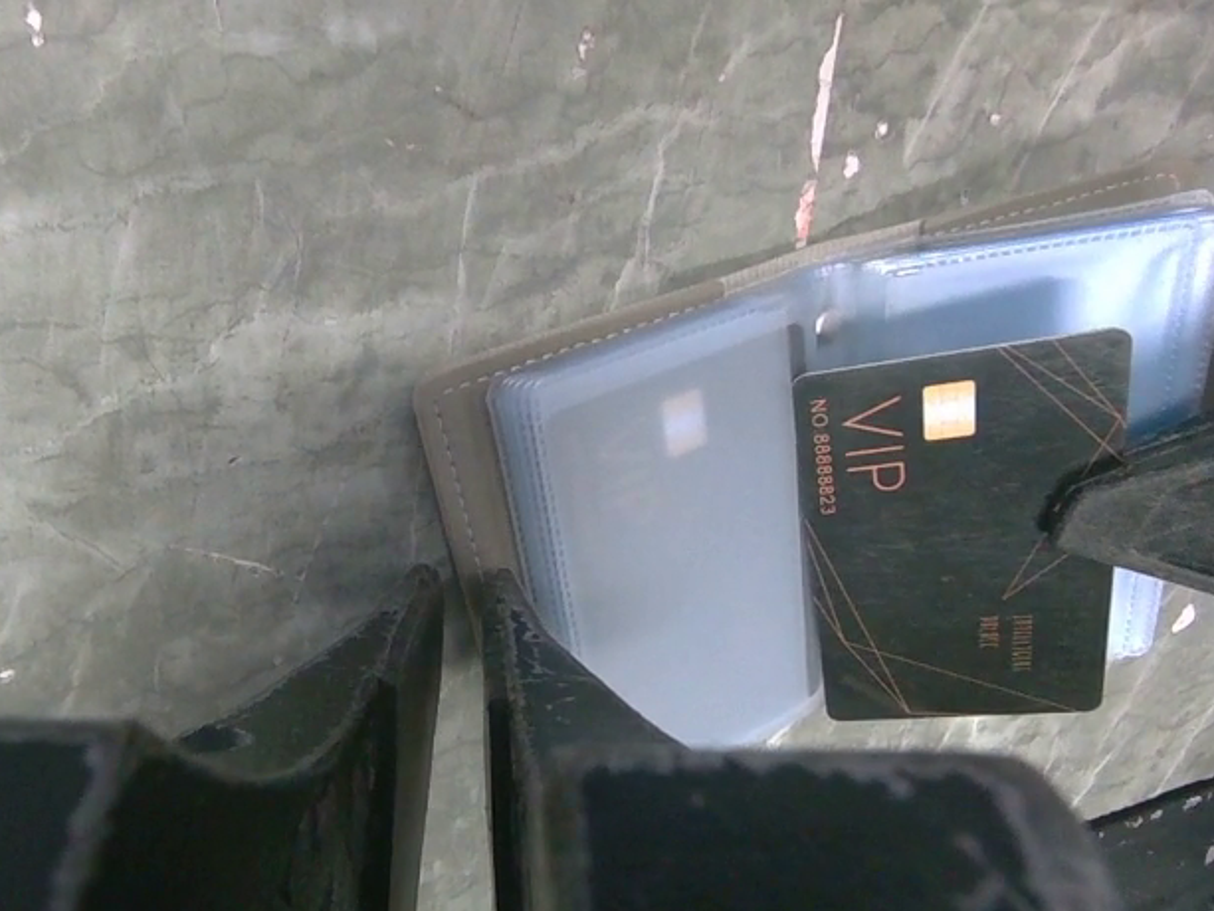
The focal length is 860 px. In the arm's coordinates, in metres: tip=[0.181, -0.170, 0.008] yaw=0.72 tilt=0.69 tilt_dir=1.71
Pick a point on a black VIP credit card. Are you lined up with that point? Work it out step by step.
Black VIP credit card: pixel (961, 612)
Where the gripper would land if it went straight down: (449, 570)
Error right in the image ≈ 0.097 m
Error up in the image ≈ -0.014 m
Image right, in the arm's axes = (cos(yaw), sin(yaw)) = (cos(0.72), sin(0.72)) = (0.752, 0.659)
Image up, in the arm's axes = (-sin(yaw), cos(yaw)) = (-0.659, 0.752)
Move = error right * image right + error up * image up = 0.097 * (0.752, 0.659) + (-0.014) * (-0.659, 0.752) = (0.082, 0.053) m
Goal = tip + move = (0.181, -0.170) + (0.082, 0.053) = (0.263, -0.117) m
Distance to move = sqrt(0.082^2 + 0.053^2) = 0.098 m
Lined up (within 0.02 m)? 0.098 >= 0.02, so no
